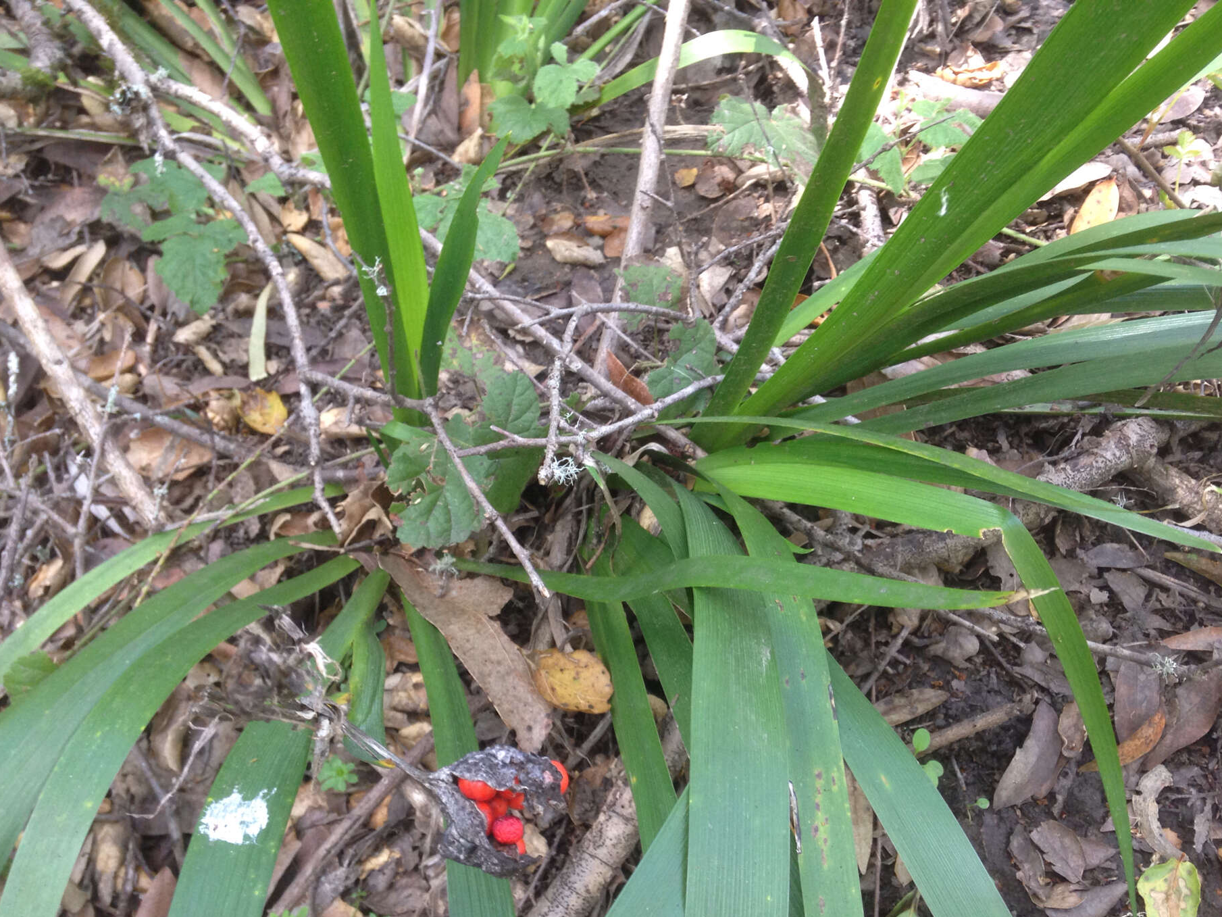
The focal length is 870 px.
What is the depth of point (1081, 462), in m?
0.450
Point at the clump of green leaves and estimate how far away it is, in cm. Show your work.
Location: (441, 476)
Endpoints: (411, 545), (519, 371)
Apparent span = √((519 - 411)² + (545 - 371)²) = 205 px
Real span ≈ 9.0 cm
Depth = focal length · real span / apparent span = 870 · 9.0 / 205 = 38.2 cm
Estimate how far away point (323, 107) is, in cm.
31.1
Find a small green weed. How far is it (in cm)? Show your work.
Location: (178, 227)
Endpoints: (132, 163), (221, 291)
Apparent span = √((221 - 132)² + (291 - 163)²) = 156 px
Real span ≈ 9.6 cm
Depth = focal length · real span / apparent span = 870 · 9.6 / 156 = 53.5 cm
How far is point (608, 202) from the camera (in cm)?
59.4
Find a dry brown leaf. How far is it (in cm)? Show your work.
Location: (481, 645)
Endpoints: (398, 555), (548, 734)
Apparent span = √((548 - 398)² + (734 - 555)²) = 234 px
Real span ≈ 11.3 cm
Depth = focal length · real span / apparent span = 870 · 11.3 / 234 = 42.0 cm
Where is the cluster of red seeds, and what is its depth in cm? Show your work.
Location: (503, 809)
Endpoints: (481, 811), (567, 789)
Apparent span = √((567 - 481)² + (811 - 789)²) = 89 px
Real span ≈ 3.3 cm
Depth = focal length · real span / apparent span = 870 · 3.3 / 89 = 32.3 cm
